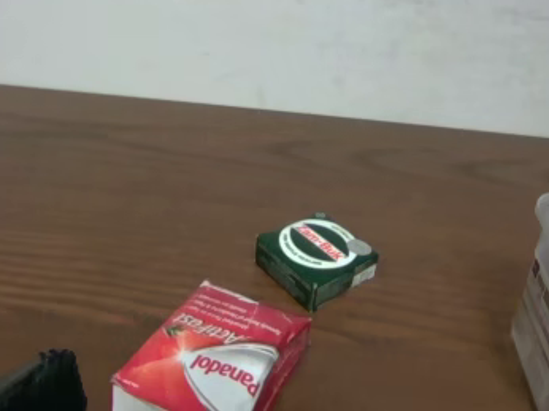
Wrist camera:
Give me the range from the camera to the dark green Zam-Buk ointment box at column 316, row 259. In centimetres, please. 34.7 centimetres
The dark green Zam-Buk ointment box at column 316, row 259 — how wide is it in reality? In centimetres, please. 6.2 centimetres
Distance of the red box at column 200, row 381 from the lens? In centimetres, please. 24.6 centimetres
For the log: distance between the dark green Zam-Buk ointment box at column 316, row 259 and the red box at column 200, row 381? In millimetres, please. 124 millimetres
